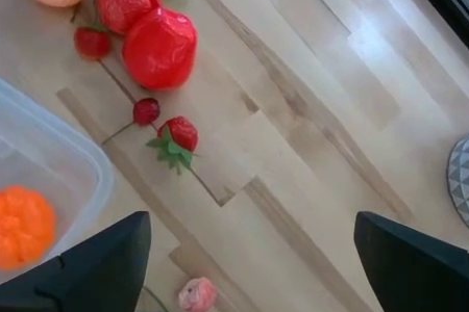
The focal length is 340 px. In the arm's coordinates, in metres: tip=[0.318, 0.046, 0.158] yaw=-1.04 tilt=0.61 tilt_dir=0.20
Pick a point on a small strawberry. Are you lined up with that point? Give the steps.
Small strawberry: at (178, 135)
Going straight down, the gripper lands at: (197, 235)
Error right in the picture: about -0.020 m
Error up in the picture: about 0.074 m
Picture right, in the arm's axes = (cos(yaw), sin(yaw)) = (cos(-1.04), sin(-1.04)) = (0.506, -0.862)
Picture up, in the arm's axes = (-sin(yaw), cos(yaw)) = (0.862, 0.506)
Move = error right * picture right + error up * picture up = -0.020 * (0.506, -0.862) + 0.074 * (0.862, 0.506) = (0.054, 0.055) m
Target = tip + move = (0.318, 0.046) + (0.054, 0.055) = (0.372, 0.101) m
Distance to move = sqrt(0.054^2 + 0.055^2) = 0.077 m
Lined up (within 0.02 m)? 0.077 >= 0.02, so no
